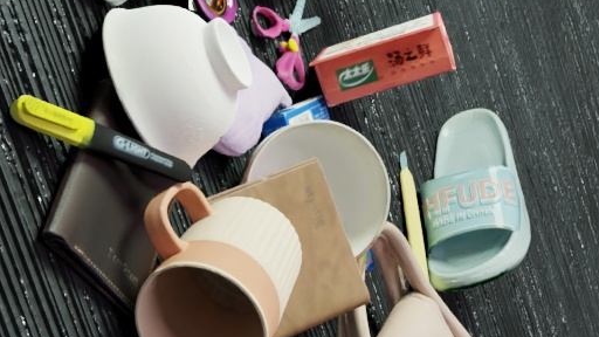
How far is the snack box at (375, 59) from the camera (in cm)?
92.9
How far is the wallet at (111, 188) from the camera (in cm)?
67.1
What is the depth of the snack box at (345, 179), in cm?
89.1
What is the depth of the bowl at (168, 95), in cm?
70.4
